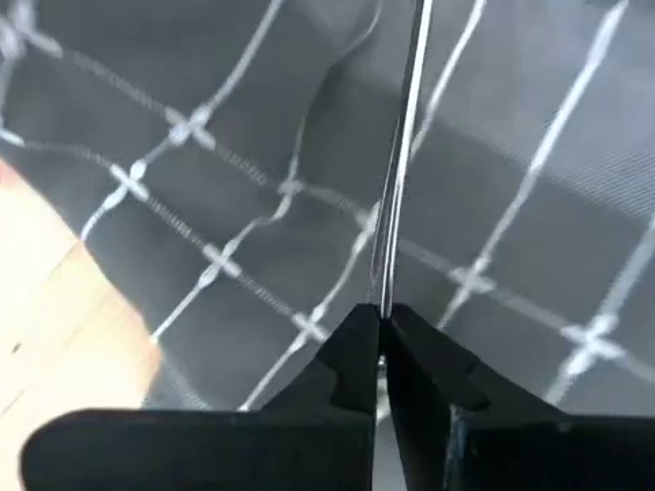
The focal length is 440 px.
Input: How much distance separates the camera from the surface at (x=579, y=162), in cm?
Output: 10.6 cm
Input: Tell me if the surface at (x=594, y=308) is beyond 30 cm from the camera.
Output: nope
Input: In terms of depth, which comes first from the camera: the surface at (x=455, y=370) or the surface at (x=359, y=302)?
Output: the surface at (x=455, y=370)
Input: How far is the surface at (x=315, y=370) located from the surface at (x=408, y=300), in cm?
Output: 5.1 cm
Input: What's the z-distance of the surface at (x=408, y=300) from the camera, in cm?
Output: 11.6 cm
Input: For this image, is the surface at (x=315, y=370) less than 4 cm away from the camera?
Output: nope
